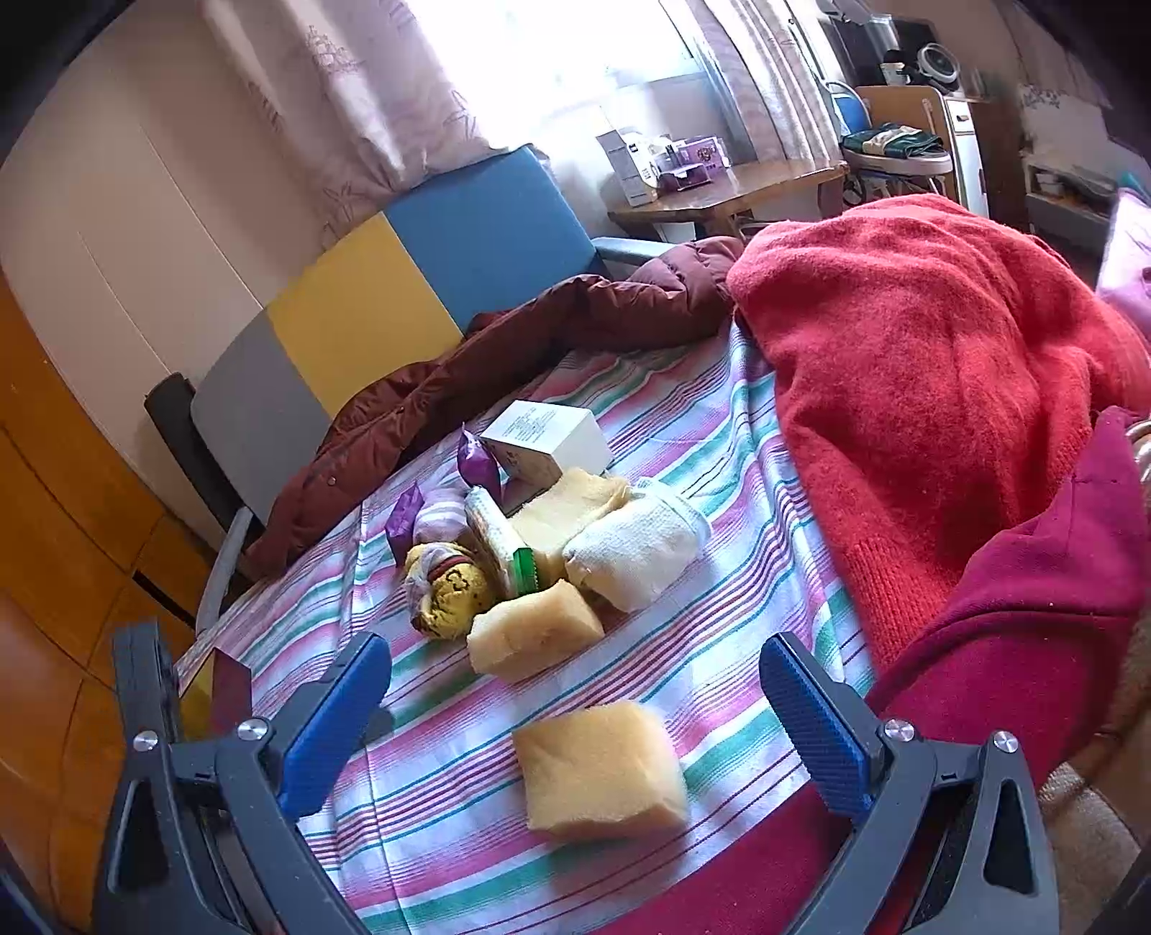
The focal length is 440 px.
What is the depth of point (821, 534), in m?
0.21
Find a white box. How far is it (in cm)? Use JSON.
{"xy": [537, 439], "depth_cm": 33.5}
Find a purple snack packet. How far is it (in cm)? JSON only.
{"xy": [401, 523], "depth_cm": 35.5}
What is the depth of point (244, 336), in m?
0.83
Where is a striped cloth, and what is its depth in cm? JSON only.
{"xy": [421, 836], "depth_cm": 19.2}
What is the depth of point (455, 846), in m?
0.18
